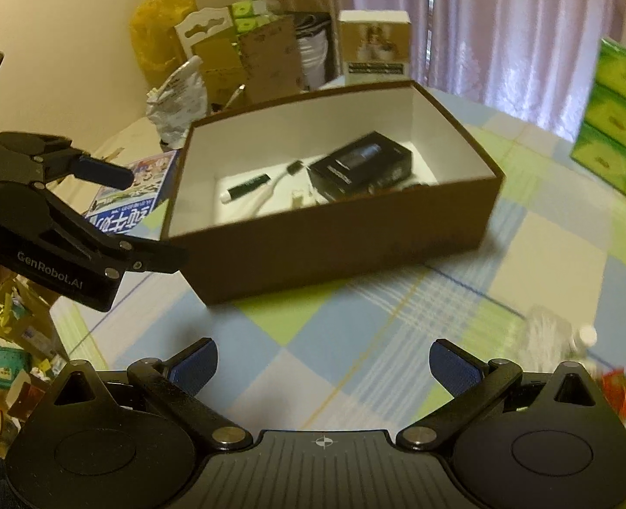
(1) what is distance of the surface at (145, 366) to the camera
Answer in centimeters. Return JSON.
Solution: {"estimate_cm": 8.3}
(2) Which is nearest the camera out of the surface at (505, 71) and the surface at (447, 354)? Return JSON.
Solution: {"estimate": "surface at (447, 354)"}
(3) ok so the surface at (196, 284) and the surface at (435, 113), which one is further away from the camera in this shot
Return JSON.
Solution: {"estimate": "surface at (435, 113)"}
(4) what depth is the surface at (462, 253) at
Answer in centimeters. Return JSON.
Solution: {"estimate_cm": 36.8}
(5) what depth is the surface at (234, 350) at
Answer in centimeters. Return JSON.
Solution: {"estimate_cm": 33.1}
